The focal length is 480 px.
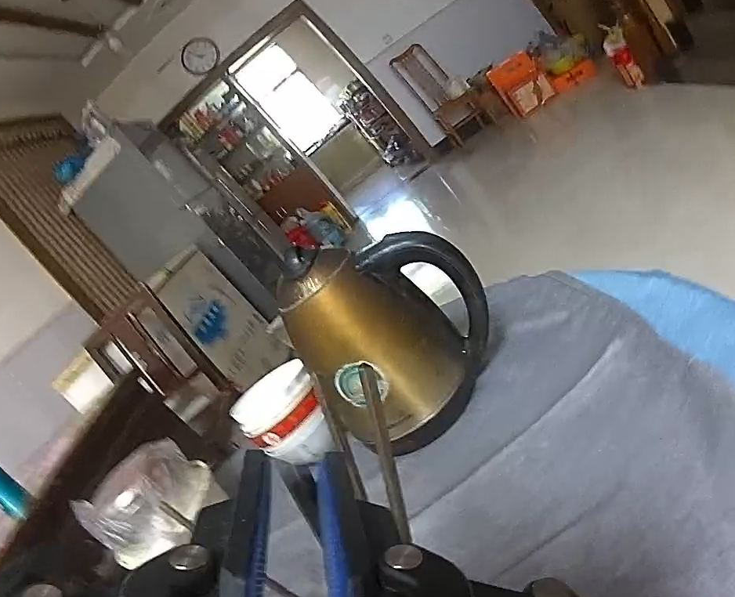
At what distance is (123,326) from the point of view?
161.0 centimetres

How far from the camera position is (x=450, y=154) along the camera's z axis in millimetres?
4366

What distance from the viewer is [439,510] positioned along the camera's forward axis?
40.1 cm

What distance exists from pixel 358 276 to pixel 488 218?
2308mm

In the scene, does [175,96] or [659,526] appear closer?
[659,526]

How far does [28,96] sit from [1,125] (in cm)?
49.0

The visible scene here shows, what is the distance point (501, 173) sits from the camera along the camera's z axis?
3057 millimetres

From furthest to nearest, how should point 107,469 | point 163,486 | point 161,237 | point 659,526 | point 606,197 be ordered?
point 161,237, point 606,197, point 107,469, point 163,486, point 659,526

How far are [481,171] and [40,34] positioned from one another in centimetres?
329.3

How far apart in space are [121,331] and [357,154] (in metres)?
3.644

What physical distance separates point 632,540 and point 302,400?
0.394m

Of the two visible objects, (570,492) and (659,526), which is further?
(570,492)

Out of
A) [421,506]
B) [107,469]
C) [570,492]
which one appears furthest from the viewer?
[107,469]

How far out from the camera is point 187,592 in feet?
0.205

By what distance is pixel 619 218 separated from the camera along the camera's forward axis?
5.648 ft

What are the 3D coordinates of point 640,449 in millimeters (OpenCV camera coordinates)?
(214, 107, 314)

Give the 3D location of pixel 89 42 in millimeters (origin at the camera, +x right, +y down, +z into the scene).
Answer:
(-2175, -2208, 3105)

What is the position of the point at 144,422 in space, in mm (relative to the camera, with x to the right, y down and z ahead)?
(-466, 261, 914)

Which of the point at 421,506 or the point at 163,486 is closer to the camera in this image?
the point at 421,506

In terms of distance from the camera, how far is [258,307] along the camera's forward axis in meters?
2.928

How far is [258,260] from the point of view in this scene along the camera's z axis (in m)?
3.255

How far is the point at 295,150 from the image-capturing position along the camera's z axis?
4477mm

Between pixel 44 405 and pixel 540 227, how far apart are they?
2.398m
